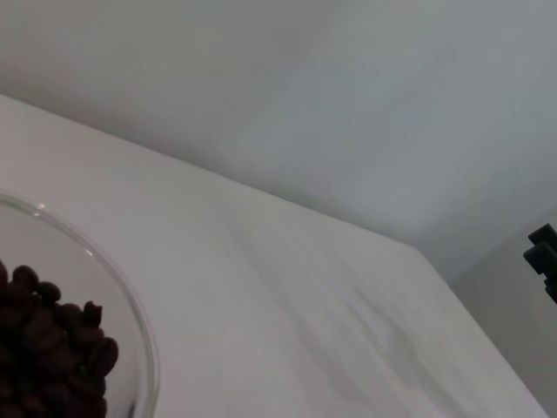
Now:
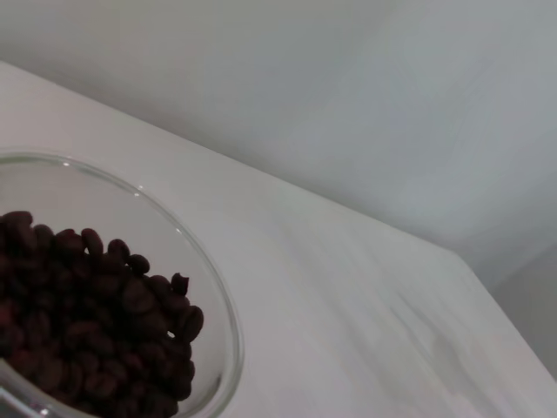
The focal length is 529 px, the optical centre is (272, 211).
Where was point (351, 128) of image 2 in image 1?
[303, 124]
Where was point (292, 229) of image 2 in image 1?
[244, 229]
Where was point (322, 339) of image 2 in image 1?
[273, 342]
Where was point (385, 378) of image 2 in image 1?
[339, 378]
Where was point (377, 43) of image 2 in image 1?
[324, 37]
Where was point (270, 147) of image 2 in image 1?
[220, 146]
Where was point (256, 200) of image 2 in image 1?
[205, 201]
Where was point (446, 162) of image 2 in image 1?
[400, 155]
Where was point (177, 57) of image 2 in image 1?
[113, 54]
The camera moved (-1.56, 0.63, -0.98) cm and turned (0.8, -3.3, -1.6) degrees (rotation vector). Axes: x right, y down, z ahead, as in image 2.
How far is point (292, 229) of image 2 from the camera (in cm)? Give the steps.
Match in image 1: (244, 229)
Lens distortion: small
Without the rotation = (244, 229) rotated by (-0.8, 3.3, 1.6) degrees = (274, 236)
Shift in x = 274 - 292 = -18 px
Pixels from centre = 274 - 272 = 2 px
Depth = (focal length * move right - pixels from centre * move ahead) / shift = (529 * (-1.56) - 2 * (-0.98)) / (-18) = (-825.24 - (-1.96)) / (-18) = -823.28 / (-18) = 45.7 cm
